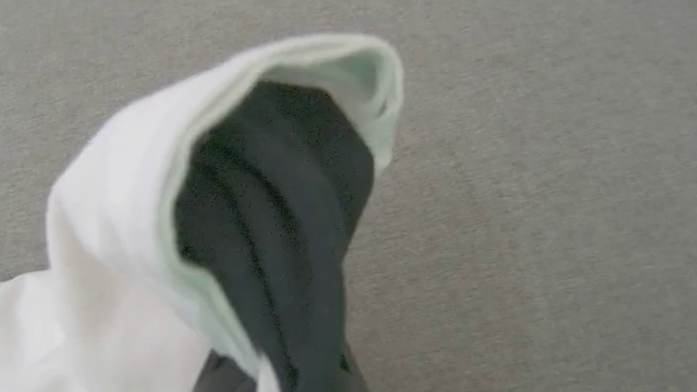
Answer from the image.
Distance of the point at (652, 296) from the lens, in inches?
Close to 7.6 inches.

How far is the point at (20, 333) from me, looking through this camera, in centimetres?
The camera is 16.9 centimetres from the point at (20, 333).

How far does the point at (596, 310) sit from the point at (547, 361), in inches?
About 1.1 inches apart.

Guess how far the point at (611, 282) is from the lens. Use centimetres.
Somewhere near 19.4 centimetres.

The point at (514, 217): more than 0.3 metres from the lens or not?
no

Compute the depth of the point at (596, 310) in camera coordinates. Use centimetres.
About 18.9 centimetres from the camera.

